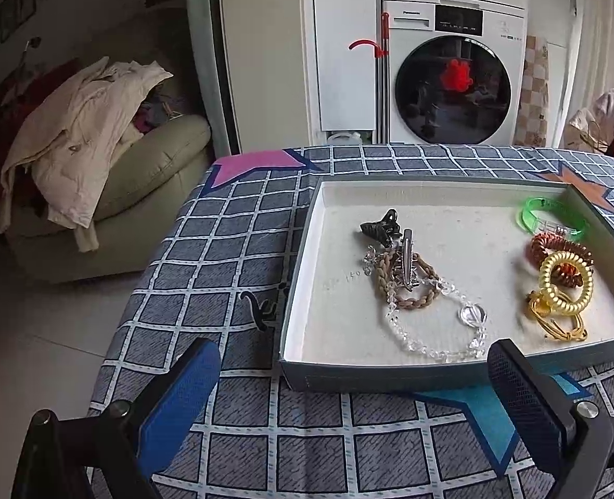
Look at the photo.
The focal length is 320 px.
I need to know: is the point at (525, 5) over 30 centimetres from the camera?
yes
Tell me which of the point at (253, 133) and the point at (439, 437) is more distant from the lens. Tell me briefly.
The point at (253, 133), I'd say.
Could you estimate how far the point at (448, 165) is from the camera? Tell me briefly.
Roughly 39.8 centimetres from the viewpoint.
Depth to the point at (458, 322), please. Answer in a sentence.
It's about 19.9 centimetres away.
